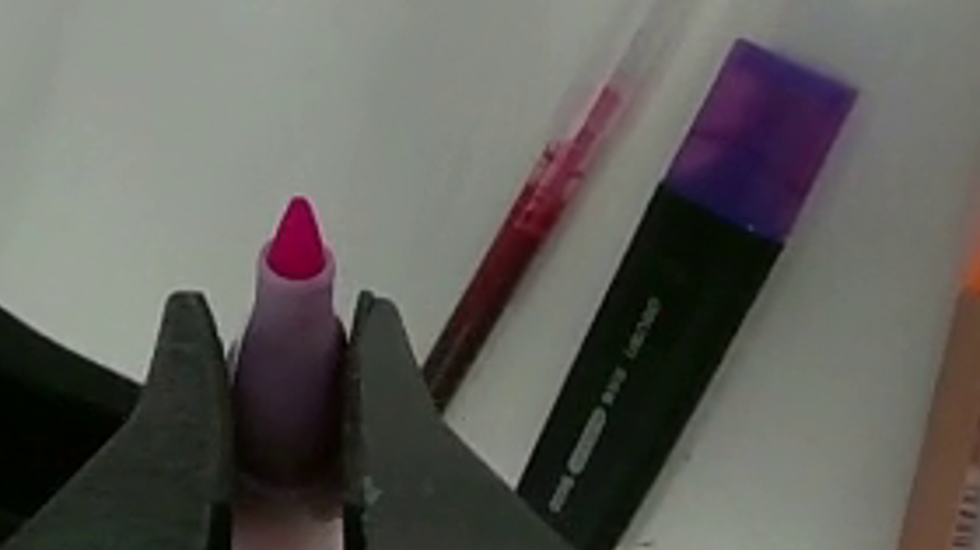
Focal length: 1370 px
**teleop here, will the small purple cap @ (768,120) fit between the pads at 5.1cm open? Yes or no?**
yes

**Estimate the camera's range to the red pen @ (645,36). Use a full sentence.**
The estimated depth of the red pen @ (645,36) from the camera is 29cm.

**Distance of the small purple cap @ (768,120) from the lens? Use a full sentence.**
From the viewpoint of this photo, the small purple cap @ (768,120) is 26cm away.

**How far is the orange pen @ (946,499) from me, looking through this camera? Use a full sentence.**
Along the camera's viewing axis, the orange pen @ (946,499) is 23cm out.

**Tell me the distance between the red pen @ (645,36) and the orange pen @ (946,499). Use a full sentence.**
The actual distance between the red pen @ (645,36) and the orange pen @ (946,499) is close to 11cm.

